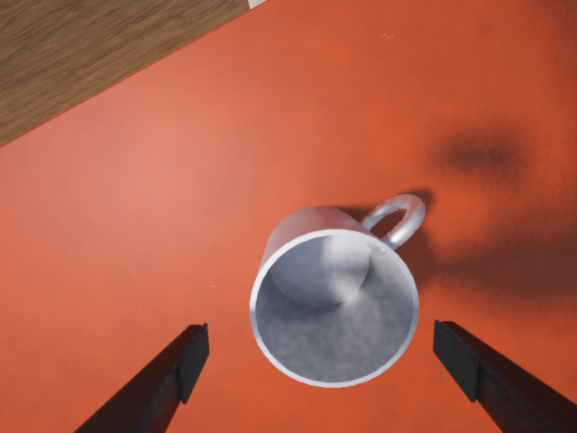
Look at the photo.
What's the camera's distance to the mug at (336, 294)?
Answer:
25 cm
Measure the point at (361, 47) to the point at (89, 279), straight line.
Answer:
30 cm
What's the 3D distance the point at (175, 290) to the mug at (336, 294)?
Answer:
14 cm
Between the point at (531, 228) and the point at (261, 195), how far is it?
Answer:
23 cm
Quick one: depth of the point at (377, 275)?
Answer:
23 cm
Is the point at (261, 195) out past 40 cm from the camera?
Answer:
no
What's the camera depth reading for the point at (510, 154)?
Answer:
24 cm
